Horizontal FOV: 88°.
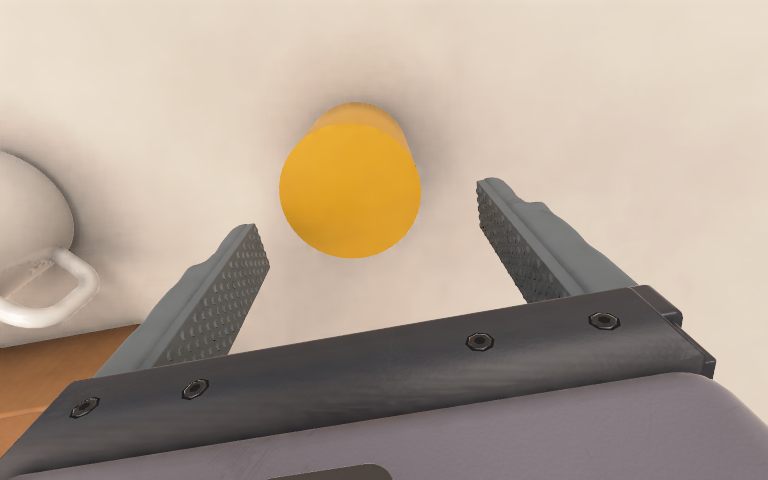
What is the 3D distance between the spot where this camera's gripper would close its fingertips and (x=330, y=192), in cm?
2.4

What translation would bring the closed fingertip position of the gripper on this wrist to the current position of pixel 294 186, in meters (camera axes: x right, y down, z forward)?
(-0.034, -0.018, -0.001)

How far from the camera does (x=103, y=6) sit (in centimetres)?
22.1

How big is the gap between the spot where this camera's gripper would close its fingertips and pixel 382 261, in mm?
110

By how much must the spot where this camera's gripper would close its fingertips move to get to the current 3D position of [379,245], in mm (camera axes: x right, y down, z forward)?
(5, 9, 13)

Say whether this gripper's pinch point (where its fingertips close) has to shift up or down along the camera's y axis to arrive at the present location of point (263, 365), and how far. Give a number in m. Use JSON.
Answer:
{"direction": "down", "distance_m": 0.030}

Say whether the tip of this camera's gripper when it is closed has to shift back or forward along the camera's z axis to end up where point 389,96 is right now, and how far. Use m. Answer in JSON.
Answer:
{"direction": "forward", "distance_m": 0.059}

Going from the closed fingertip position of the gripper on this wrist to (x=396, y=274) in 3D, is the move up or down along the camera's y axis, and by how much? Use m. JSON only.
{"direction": "down", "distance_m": 0.032}

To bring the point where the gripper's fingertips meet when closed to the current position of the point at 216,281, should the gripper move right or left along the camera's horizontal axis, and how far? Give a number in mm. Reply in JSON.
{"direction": "left", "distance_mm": 51}

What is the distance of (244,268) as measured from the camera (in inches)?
6.41

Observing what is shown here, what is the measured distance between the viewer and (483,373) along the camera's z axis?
61mm

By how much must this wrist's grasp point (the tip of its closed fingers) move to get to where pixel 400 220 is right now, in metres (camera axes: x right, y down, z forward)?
(0.015, -0.003, 0.007)

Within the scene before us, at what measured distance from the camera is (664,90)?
0.808 ft

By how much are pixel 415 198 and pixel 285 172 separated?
0.061 meters

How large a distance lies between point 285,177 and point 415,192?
0.060 metres

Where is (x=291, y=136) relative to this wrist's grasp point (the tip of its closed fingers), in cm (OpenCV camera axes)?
(-5.2, -5.9, 6.8)

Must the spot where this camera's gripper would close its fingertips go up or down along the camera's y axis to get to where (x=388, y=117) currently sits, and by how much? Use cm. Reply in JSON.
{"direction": "up", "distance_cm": 6.4}

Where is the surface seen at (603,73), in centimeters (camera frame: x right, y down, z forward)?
(13.2, -10.0, 24.1)

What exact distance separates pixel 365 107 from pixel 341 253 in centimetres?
8.7

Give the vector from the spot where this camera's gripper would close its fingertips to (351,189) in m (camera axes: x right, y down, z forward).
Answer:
(-0.008, -0.017, 0.000)
